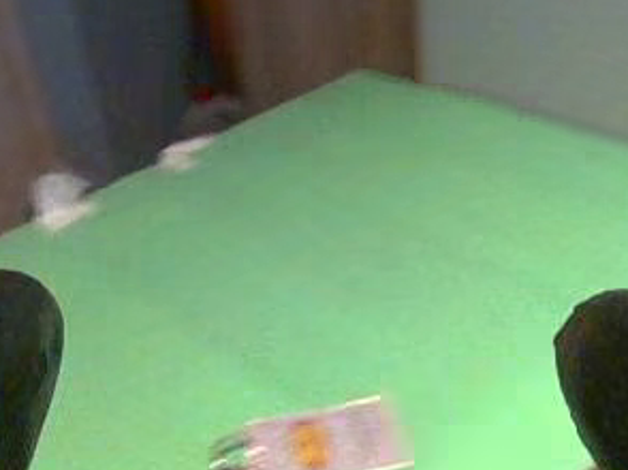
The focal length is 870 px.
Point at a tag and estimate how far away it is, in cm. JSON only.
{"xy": [351, 441], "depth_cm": 47.2}
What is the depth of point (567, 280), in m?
0.562
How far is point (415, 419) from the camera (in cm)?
48.1
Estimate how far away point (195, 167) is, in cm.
77.2
